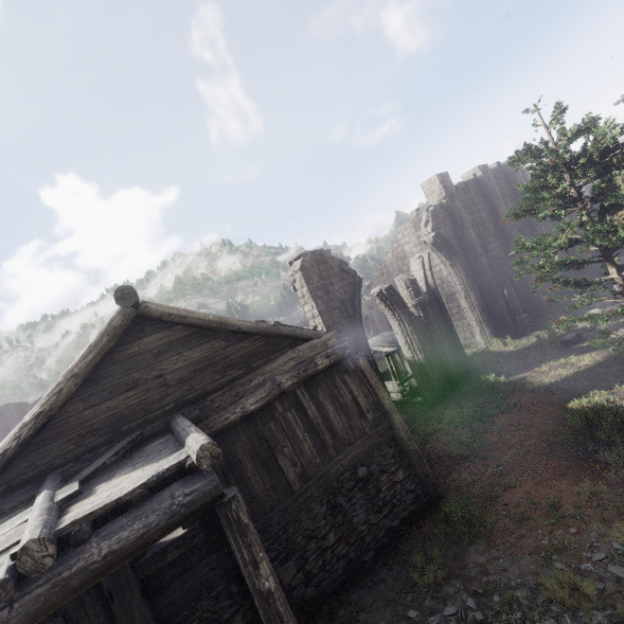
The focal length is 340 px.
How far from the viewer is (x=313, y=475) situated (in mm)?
7960

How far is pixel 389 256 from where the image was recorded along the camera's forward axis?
2775cm

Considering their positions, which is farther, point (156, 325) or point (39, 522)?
point (156, 325)

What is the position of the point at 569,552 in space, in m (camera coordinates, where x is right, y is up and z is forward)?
(4.80, -4.50, 6.38)

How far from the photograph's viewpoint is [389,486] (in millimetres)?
8827

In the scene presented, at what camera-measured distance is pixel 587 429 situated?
9.48 m

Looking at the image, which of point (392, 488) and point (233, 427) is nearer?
point (233, 427)

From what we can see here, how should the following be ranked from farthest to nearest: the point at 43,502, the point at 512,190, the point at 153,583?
the point at 512,190, the point at 153,583, the point at 43,502

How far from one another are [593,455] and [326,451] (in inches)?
266

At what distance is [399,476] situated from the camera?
904 centimetres

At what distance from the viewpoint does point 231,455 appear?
7.37m

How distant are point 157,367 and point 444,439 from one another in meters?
10.5

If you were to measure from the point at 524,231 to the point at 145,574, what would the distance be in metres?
30.8

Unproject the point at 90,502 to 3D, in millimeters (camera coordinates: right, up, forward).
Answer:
(-3254, -2806, 4818)

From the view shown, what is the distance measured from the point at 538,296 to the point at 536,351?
9699 millimetres

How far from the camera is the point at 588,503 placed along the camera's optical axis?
7.31 meters

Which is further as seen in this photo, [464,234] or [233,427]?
[464,234]

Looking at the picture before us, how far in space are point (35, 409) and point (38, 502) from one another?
5.53 ft

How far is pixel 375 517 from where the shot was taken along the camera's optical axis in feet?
27.7

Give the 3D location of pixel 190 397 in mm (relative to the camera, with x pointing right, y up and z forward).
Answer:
(-2693, -1903, 7353)

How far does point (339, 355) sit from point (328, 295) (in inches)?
181

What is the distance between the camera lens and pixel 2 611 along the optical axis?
148 inches

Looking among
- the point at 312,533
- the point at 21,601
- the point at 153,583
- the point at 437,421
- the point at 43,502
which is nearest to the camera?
the point at 21,601
